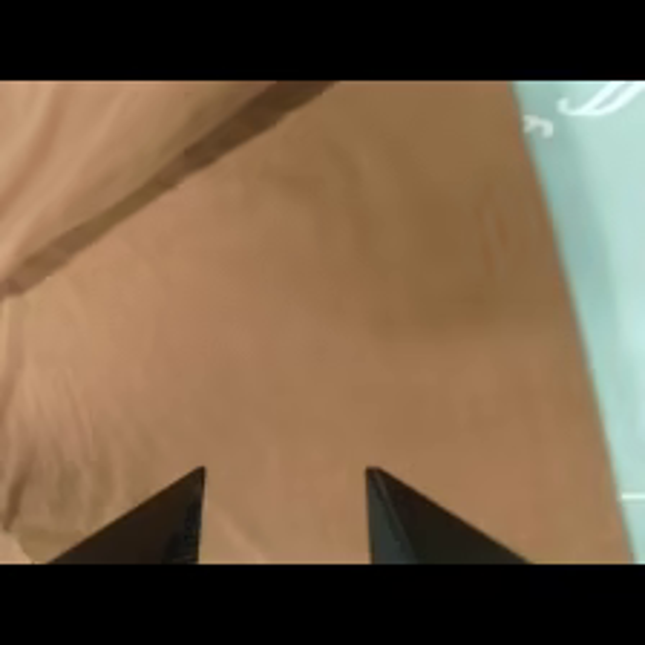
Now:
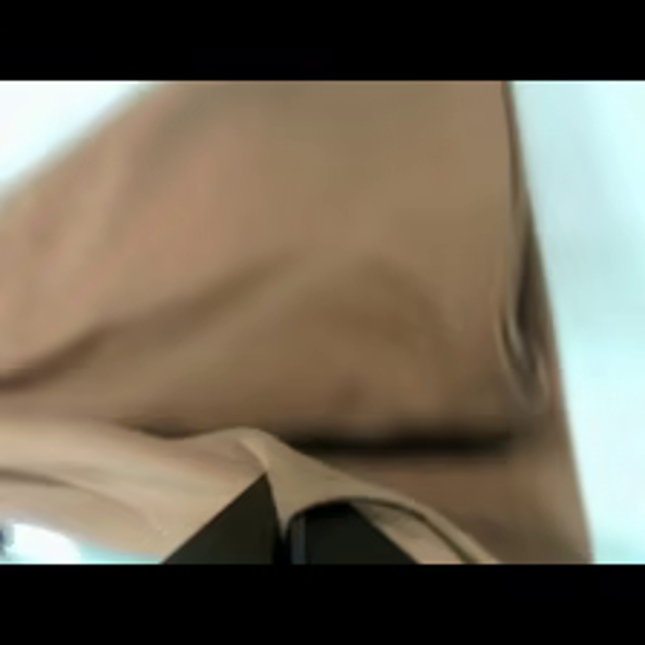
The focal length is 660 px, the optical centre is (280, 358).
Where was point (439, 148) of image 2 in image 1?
out of view
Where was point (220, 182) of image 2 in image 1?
out of view
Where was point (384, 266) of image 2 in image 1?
out of view
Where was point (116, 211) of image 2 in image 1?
out of view
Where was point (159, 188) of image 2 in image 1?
out of view
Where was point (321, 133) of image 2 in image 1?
out of view
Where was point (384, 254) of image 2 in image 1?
out of view
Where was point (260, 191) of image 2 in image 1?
out of view
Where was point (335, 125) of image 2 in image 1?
out of view
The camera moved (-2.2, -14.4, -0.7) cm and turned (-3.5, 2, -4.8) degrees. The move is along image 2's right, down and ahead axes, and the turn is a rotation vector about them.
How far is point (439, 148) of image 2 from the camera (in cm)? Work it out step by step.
In image 1: out of view, so can't triangulate
Depth ≈ 20.3 cm
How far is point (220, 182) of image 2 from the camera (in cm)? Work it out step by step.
In image 1: out of view, so can't triangulate
Depth ≈ 26.0 cm
